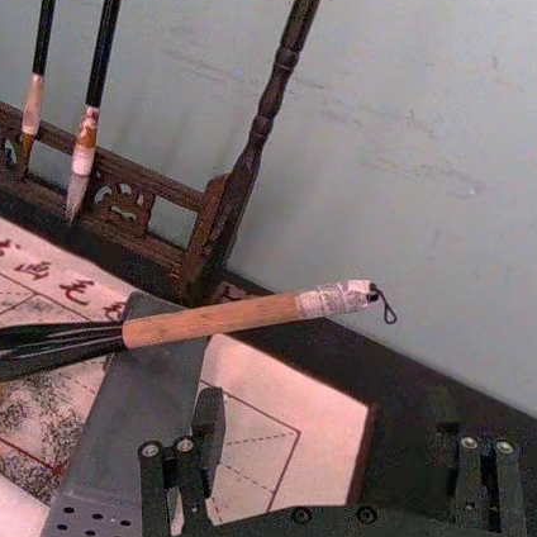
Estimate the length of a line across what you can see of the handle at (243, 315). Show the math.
Physical span ~ 11.4 cm
Edge pixels: (123, 337), (372, 292)
Span in the image = sqrt((372 - 123)**2 + (337 - 292)**2) = 253 px
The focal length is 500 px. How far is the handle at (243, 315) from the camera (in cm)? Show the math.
Depth = focal length * physical span / span in the image = 500 * 11.4 / 253 = 22.5 cm
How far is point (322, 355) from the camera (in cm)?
40.0
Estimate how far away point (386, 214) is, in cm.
41.1
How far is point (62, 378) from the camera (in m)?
0.288
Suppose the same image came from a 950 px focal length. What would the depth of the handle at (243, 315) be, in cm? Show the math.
Depth = focal length * physical span / span in the image = 950 * 11.4 / 253 = 42.8 cm
